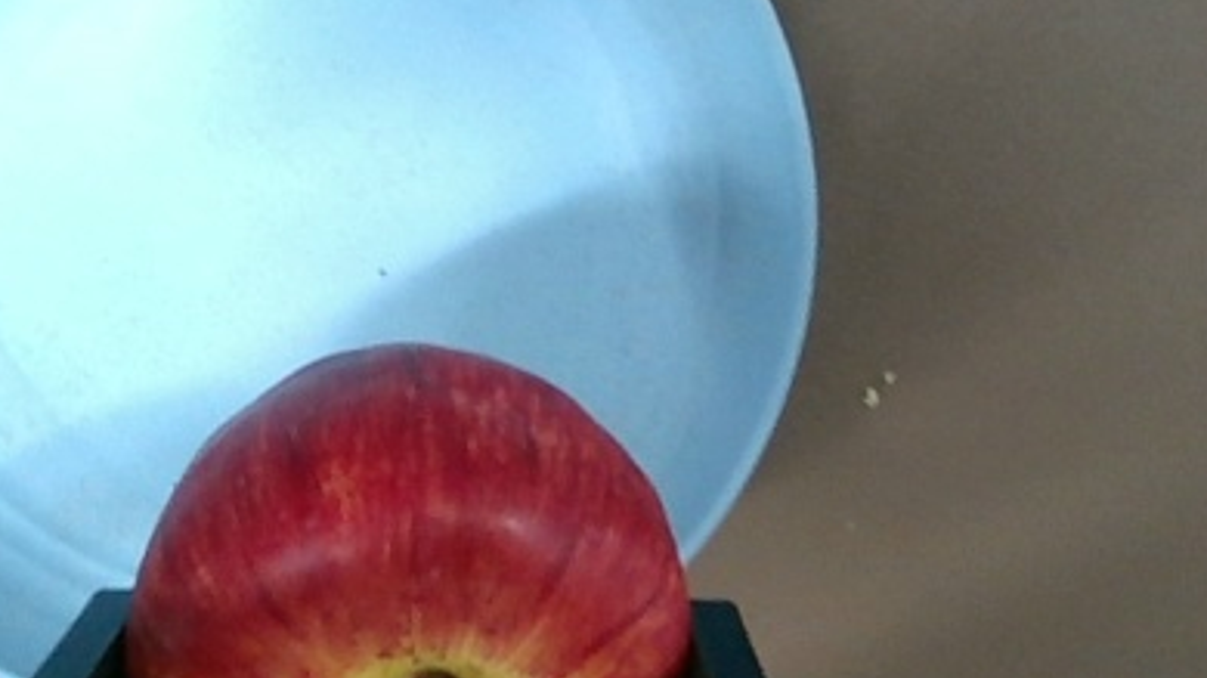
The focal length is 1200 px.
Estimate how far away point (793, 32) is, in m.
0.24
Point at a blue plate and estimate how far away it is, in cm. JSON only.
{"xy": [242, 17], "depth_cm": 22.7}
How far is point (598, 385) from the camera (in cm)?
24.3
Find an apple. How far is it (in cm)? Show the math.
Pixel: (413, 620)
Edge pixels: (128, 656), (685, 656)
Span in the image = 685 − 128 = 557 px
Actual span ≈ 6.4 cm
Distance from the camera = focal length × actual span / span in the image = 1200 × 6.4 / 557 = 13.8 cm
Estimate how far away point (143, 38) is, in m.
0.23
